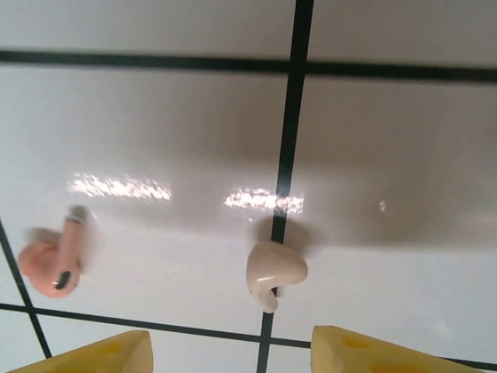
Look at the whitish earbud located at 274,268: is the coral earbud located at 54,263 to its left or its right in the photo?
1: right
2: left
2
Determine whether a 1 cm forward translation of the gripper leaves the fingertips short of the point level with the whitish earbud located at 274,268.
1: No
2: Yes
2
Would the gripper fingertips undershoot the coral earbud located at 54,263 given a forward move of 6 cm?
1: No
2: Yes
1
